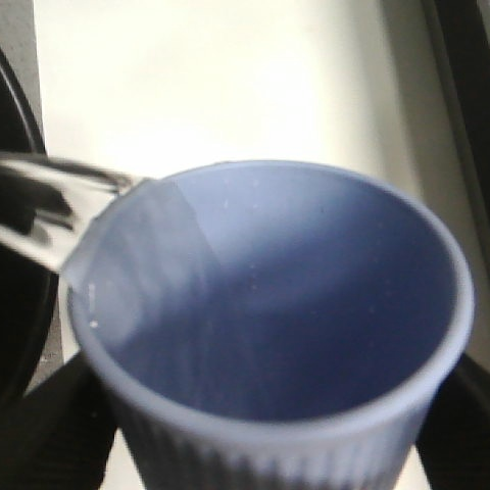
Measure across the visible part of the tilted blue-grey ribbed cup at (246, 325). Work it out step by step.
True span ≈ 7.2 cm
Opposite edges: (71, 325), (472, 325)
Apparent span = 472 - 71 = 401 px
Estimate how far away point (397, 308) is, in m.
0.12
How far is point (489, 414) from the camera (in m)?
0.08
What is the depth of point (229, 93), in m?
0.37
